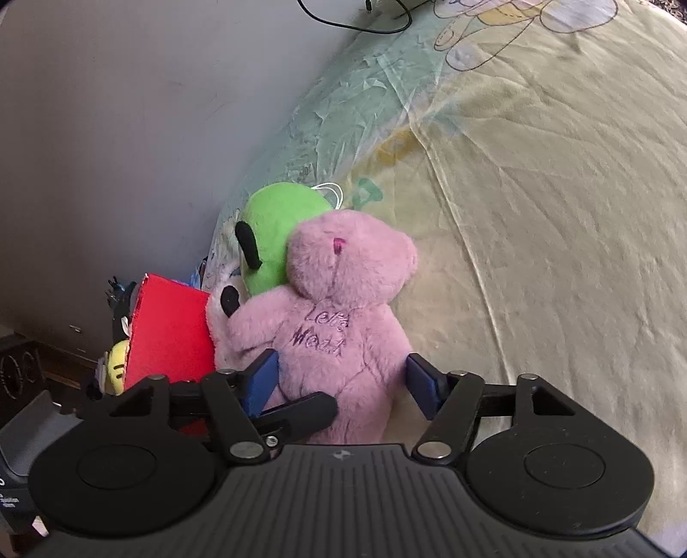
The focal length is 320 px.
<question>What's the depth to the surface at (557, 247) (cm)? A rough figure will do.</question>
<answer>11 cm</answer>
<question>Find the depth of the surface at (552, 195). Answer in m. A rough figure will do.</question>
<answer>0.12 m</answer>
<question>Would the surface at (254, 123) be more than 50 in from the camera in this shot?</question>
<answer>no</answer>
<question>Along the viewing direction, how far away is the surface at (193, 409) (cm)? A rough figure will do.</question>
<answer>8 cm</answer>
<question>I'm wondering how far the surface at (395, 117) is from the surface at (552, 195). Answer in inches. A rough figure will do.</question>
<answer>7 in</answer>
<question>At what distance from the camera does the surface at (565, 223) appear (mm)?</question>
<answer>112 mm</answer>
